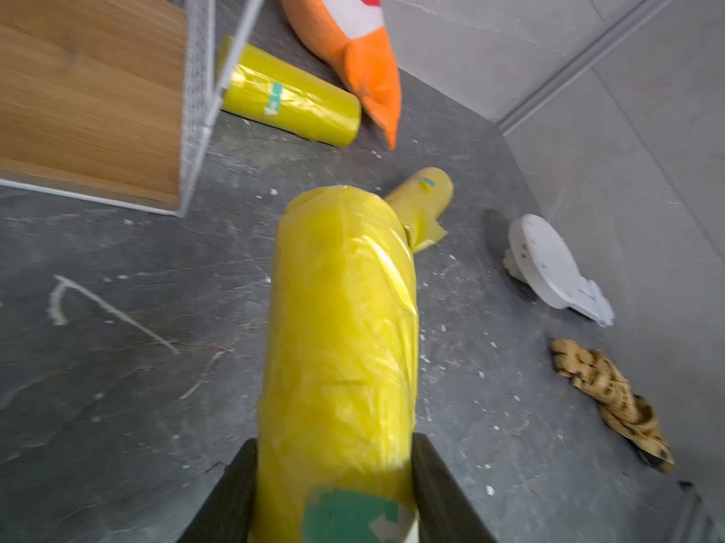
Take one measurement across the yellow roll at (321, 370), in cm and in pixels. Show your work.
True size ≈ 4.2 cm
Edge pixels: (265, 366), (417, 378)
Size in the image = √((417 - 265)² + (378 - 366)²) = 152 px
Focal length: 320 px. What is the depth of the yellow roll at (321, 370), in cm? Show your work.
Depth = focal length · true size / size in the image = 320 · 4.2 / 152 = 8.8 cm
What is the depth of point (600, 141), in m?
0.64
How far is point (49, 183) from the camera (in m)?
0.17
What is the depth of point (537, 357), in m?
0.41
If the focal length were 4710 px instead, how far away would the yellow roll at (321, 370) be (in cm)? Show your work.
Depth = focal length · true size / size in the image = 4710 · 4.2 / 152 = 130.1 cm
